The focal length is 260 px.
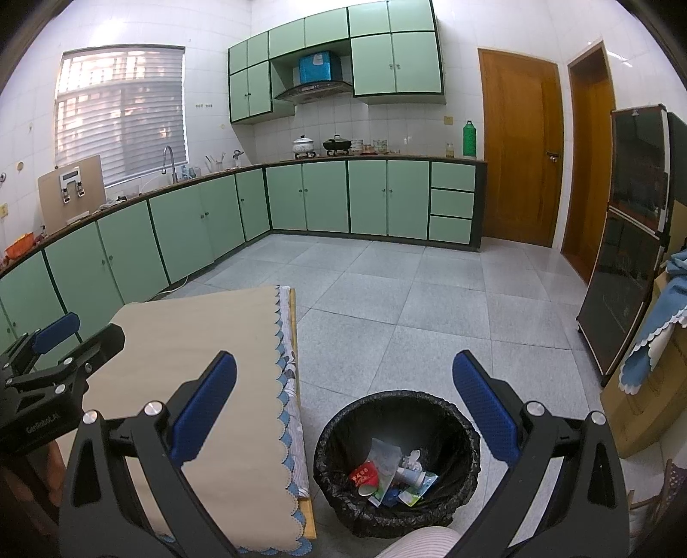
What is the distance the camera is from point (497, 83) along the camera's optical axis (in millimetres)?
1659

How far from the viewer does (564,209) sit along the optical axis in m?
1.868

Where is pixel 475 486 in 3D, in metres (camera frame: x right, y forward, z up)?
(0.260, 0.352, -0.412)

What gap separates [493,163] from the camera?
6.797ft

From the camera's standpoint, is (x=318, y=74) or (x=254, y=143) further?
(x=254, y=143)

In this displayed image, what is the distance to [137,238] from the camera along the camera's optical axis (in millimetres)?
1371

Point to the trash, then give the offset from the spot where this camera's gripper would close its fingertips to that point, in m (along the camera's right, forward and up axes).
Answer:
(390, 474), offset (0.105, 0.365, -0.426)

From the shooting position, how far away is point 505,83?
1624 millimetres

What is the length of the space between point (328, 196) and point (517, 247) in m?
1.883

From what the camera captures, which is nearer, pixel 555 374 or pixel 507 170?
pixel 555 374

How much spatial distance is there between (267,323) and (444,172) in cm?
190.3

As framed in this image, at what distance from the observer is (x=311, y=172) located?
7.587 feet

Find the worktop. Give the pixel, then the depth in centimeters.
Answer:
(193,332), 48.8 centimeters

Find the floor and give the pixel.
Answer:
(387, 309)

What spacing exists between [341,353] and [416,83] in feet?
6.907

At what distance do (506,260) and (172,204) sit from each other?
266.6cm

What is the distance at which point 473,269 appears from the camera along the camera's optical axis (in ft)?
5.810

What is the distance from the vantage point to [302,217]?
2576 millimetres

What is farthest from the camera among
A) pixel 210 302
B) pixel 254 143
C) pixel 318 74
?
pixel 254 143

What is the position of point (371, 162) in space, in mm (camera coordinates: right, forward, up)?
(221, 2061, 994)

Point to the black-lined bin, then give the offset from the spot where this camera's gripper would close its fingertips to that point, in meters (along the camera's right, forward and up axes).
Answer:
[466,434], offset (0.258, 0.320, -0.293)
